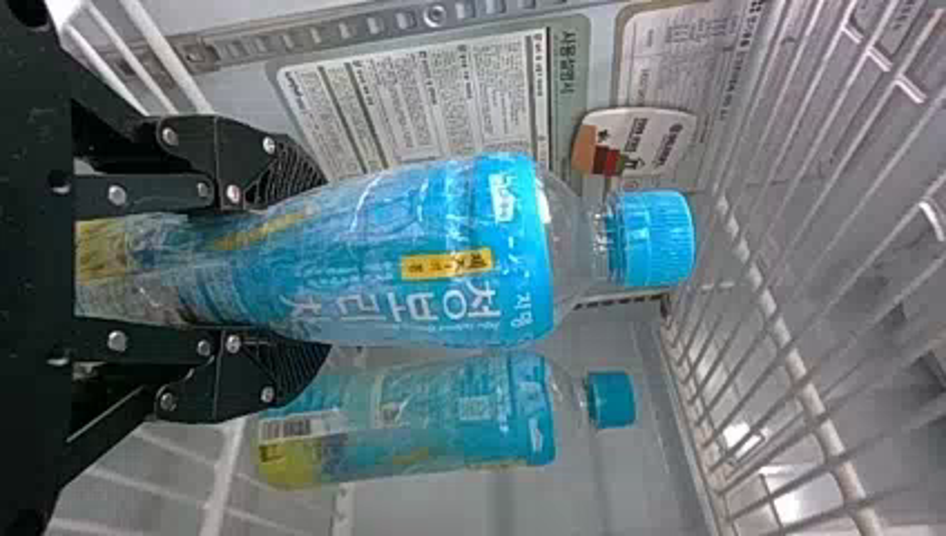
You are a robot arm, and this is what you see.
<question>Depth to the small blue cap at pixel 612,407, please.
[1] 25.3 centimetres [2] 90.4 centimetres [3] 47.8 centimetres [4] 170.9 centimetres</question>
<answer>1</answer>
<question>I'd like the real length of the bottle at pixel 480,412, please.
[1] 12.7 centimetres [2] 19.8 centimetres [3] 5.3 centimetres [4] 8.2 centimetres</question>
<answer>2</answer>
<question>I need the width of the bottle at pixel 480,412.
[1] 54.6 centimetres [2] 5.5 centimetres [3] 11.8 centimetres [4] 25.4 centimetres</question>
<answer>2</answer>
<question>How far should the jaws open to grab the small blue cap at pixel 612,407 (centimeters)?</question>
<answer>2.2 centimetres</answer>
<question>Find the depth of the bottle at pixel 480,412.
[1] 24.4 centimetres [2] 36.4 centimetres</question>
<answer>1</answer>
